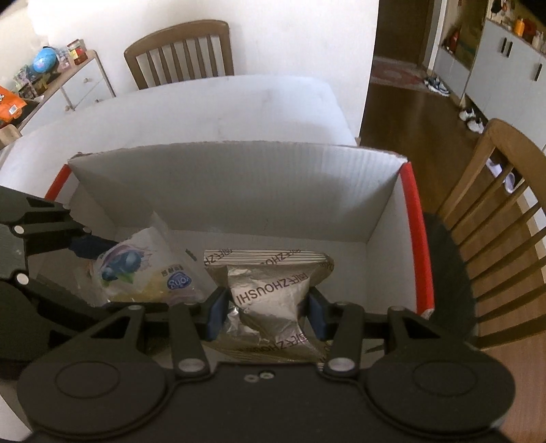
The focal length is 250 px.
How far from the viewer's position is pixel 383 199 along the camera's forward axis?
0.560 ft

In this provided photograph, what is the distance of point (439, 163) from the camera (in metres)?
1.299

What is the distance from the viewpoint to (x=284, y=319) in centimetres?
12.1

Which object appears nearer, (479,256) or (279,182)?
(279,182)

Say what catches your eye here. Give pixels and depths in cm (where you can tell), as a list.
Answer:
- blueberry packet [143, 273]: 15.1 cm
- crinkled silver foil packet [270, 293]: 12.8 cm
- wooden chair [505, 218]

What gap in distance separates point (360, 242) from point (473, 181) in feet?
1.647

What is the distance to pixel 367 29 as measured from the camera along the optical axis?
739mm

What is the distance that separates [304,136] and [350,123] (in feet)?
3.556

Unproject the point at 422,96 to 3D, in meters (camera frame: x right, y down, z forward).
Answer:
(1.385, -1.229, 1.715)

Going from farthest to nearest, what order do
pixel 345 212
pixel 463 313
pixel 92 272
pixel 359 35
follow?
pixel 359 35
pixel 463 313
pixel 345 212
pixel 92 272

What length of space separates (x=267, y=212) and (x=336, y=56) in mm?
1055

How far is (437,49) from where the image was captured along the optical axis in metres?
1.634

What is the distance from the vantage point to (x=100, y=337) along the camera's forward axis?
6.3 cm

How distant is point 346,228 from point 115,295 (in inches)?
7.32

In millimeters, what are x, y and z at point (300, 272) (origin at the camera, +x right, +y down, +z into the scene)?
(18, 22, 140)

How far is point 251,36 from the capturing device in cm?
82.3

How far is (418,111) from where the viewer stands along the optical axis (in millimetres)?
1579

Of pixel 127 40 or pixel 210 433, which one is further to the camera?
pixel 127 40
